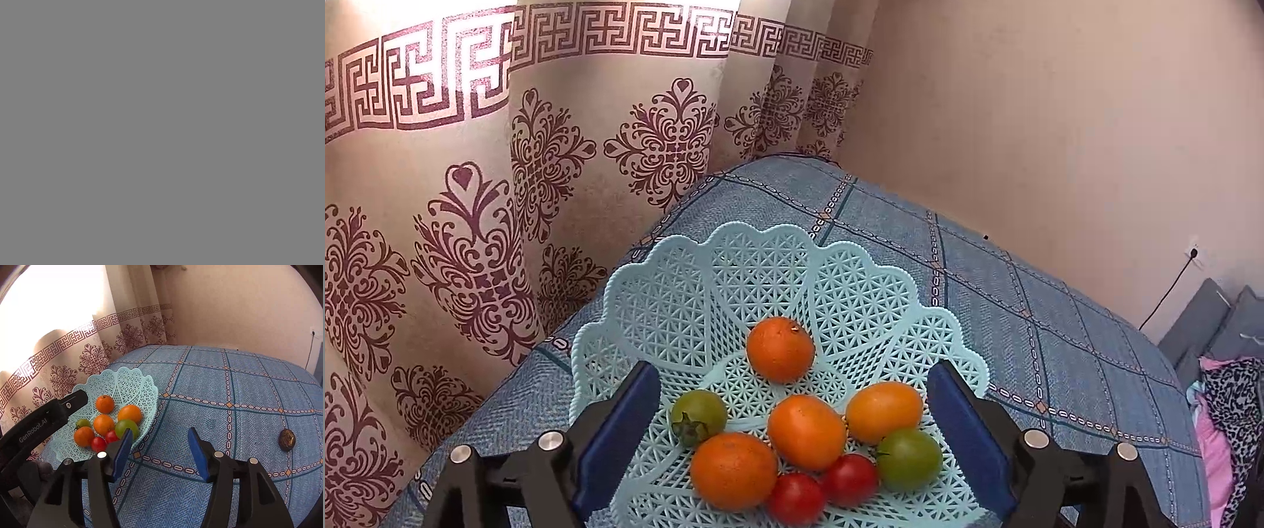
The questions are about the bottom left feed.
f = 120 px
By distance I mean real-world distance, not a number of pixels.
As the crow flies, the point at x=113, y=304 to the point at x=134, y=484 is 575mm.
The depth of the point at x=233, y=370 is 283mm.
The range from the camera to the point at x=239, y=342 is 855mm.
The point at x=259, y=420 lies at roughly 172mm from the camera.
